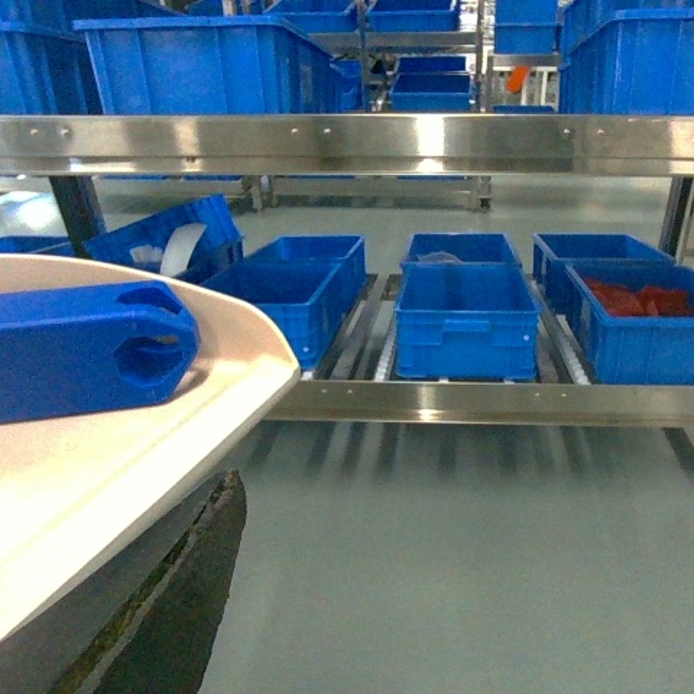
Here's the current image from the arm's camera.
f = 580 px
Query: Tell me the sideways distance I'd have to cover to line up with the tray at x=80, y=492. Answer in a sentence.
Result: I'd say 141 mm to the left.
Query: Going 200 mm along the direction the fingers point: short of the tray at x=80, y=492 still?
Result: no
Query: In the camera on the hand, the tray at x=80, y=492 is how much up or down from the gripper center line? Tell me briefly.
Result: 84 mm down relative to the gripper axis.
